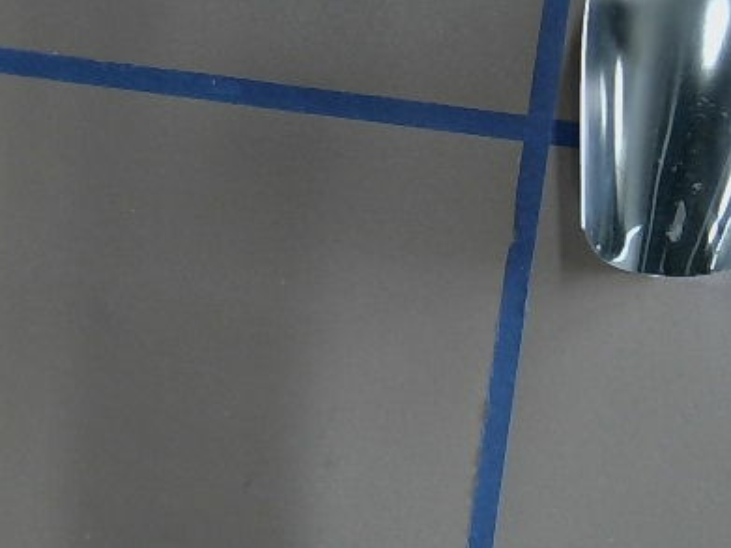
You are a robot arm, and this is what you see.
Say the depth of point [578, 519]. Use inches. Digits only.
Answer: 13.1
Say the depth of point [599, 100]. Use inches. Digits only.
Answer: 12.1
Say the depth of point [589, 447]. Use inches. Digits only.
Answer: 13.0
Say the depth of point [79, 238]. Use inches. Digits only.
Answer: 13.1
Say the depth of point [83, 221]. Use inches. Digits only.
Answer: 13.1
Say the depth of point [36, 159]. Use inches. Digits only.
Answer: 13.1
